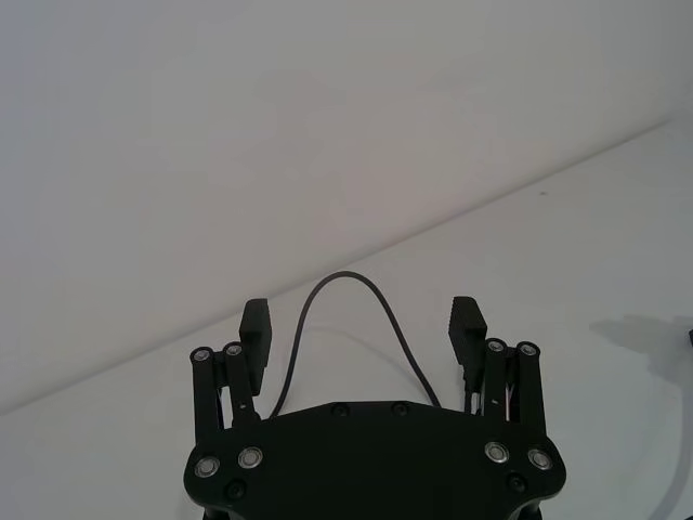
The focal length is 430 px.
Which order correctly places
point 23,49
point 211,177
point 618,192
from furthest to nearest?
point 618,192, point 211,177, point 23,49

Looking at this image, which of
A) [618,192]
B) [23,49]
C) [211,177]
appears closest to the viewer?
[23,49]

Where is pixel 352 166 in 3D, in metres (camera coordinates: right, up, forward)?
(0.009, 0.116, 0.519)

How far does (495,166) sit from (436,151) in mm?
129

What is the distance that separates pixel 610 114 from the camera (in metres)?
0.724

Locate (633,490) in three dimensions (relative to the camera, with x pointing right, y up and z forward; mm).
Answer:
(186, -147, 272)

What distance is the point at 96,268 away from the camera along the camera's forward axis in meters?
0.402

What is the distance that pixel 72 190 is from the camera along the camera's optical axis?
0.371 metres

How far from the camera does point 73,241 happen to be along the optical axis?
0.383 metres

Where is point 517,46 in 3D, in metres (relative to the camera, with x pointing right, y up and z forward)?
(0.226, 0.284, 0.556)

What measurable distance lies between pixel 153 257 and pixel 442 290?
0.320 metres

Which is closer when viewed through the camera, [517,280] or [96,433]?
[96,433]

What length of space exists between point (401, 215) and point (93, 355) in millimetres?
407

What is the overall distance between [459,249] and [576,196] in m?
0.238

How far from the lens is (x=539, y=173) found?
71.3cm

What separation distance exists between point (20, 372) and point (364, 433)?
0.430 meters

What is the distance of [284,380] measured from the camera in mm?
422

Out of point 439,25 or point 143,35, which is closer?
point 143,35

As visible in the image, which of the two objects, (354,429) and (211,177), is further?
(211,177)

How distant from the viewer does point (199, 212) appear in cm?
44.2

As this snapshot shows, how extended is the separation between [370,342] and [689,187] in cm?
54.1

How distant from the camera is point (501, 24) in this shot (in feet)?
1.720

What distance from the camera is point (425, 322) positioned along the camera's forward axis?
45.9 centimetres
